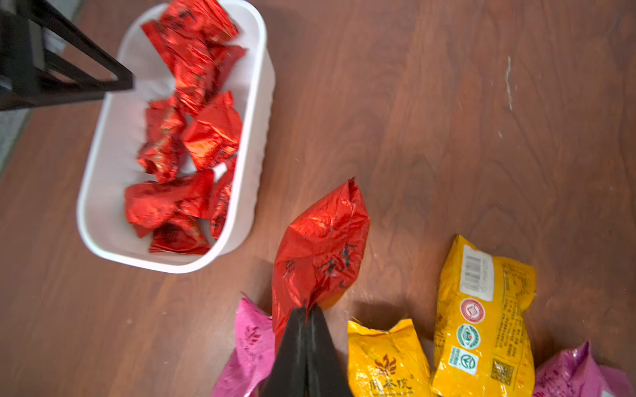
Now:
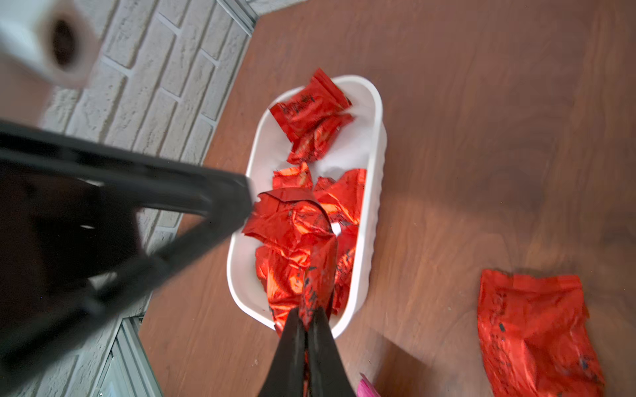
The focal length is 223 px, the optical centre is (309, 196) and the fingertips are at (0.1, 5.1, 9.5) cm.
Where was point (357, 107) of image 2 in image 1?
[245, 38]
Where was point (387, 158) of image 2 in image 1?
[275, 99]
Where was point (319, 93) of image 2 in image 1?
[200, 9]
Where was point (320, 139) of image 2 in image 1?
[203, 69]
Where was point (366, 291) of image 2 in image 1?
[250, 222]
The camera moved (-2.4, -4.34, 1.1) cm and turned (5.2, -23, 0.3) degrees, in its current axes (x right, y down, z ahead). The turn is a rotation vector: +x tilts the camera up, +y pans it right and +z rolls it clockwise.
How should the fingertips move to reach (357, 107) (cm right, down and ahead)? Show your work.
In image 1: (245, 38)
Lens distortion: small, but non-square pixels can throw off triangulation
Estimated depth ≈ 28.5 cm
Right of the camera ≈ 6.2 cm
Down from the camera ≈ -10.5 cm
Offset = (right, down, depth) − fingertips = (6.2, -10.5, 28.5) − (0.1, 5.1, 9.5) = (6.1, -15.6, 19.0) cm
Would the fingertips close on that exact spot? no
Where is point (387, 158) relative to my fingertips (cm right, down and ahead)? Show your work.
In image 1: (275, 99)
Lens distortion: small, but non-square pixels can throw off triangulation
Estimated depth ≈ 26.6 cm
Right of the camera ≈ 9.4 cm
Down from the camera ≈ -4.2 cm
Offset = (right, down, depth) − fingertips = (9.4, -4.2, 26.6) − (0.1, 5.1, 9.5) = (9.3, -9.3, 17.1) cm
Would the fingertips close on that exact spot? no
